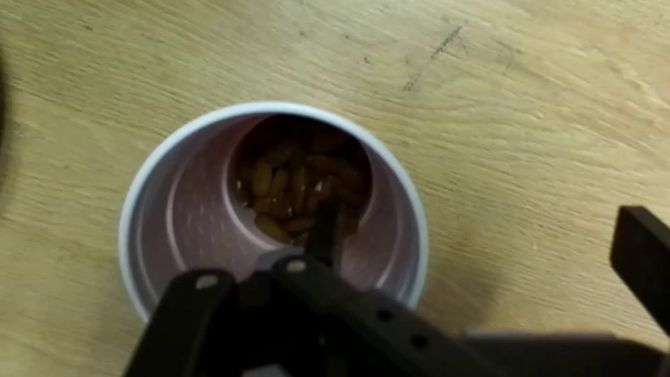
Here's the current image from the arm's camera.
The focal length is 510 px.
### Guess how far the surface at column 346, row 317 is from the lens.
approximately 3.6 in

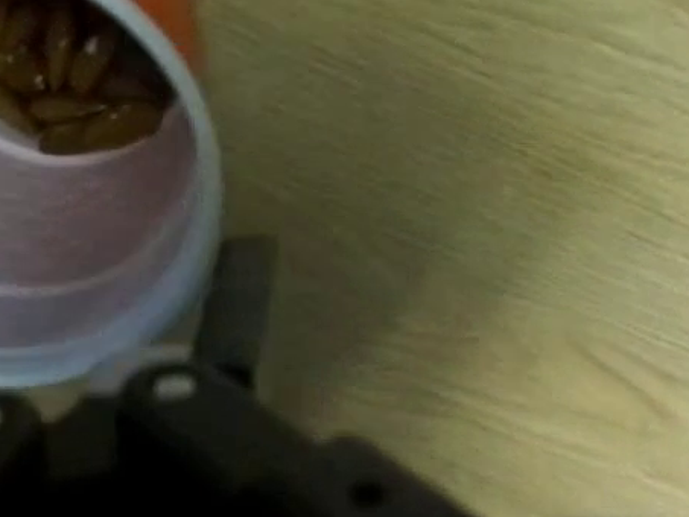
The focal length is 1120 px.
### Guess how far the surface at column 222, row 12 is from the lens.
approximately 12.5 in

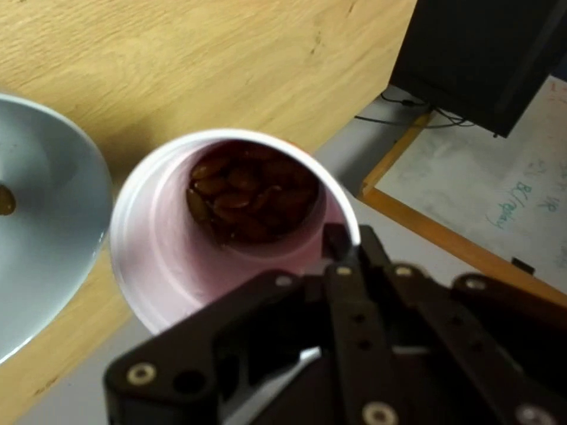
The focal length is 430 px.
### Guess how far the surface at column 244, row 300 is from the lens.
approximately 4.3 in

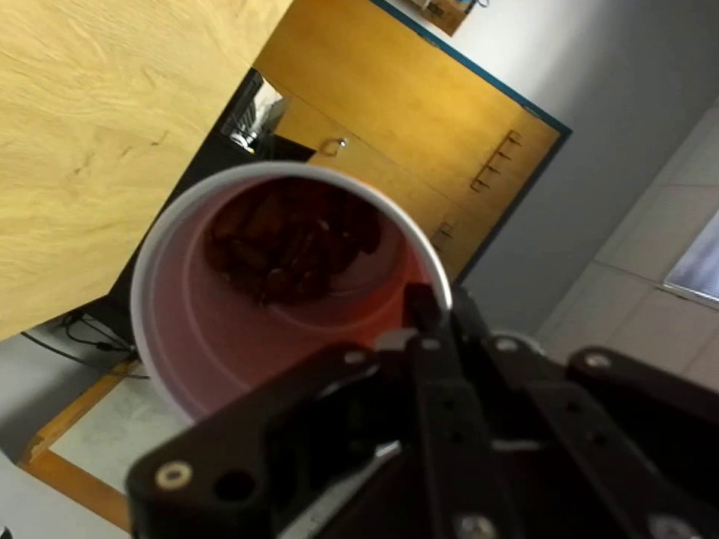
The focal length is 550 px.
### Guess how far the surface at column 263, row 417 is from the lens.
approximately 3.9 in

